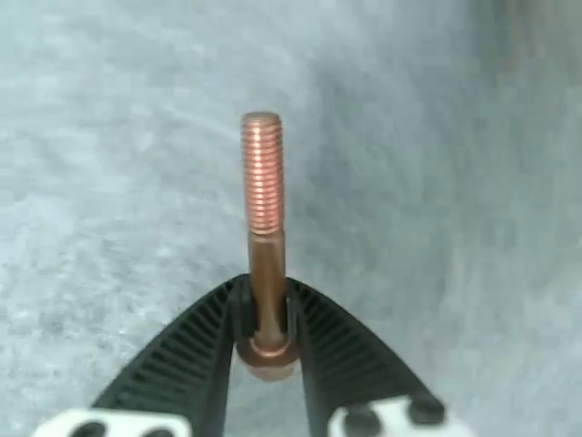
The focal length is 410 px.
Input: Out of the bolt located at (262, 209) and the spot at pixel (22, 347), which is closer in?
(A) the spot at pixel (22, 347) (B) the bolt located at (262, 209)
Output: B
Input: Estimate how far from the lens the spot at pixel (68, 70) is.
(A) 63 mm (B) 129 mm
Output: B
Input: Say which is nearer to the lens: the spot at pixel (208, 33) or the spot at pixel (290, 232).
(A) the spot at pixel (290, 232) (B) the spot at pixel (208, 33)
Output: B
Input: How far from the bolt located at (262, 209) is the spot at pixel (254, 295)?
(A) 27 mm (B) 43 mm
Output: A
Input: Which one is more distant from the lens: the spot at pixel (476, 225) or the spot at pixel (254, 295)?
(A) the spot at pixel (254, 295) (B) the spot at pixel (476, 225)
Output: B
Input: The spot at pixel (345, 121) is how far from the camera?
(A) 267 mm (B) 141 mm (C) 75 mm (D) 505 mm
Output: B
Input: Straight-line distance, the spot at pixel (345, 121) to the spot at pixel (68, 70)?
(A) 90 mm (B) 163 mm (C) 295 mm
Output: A
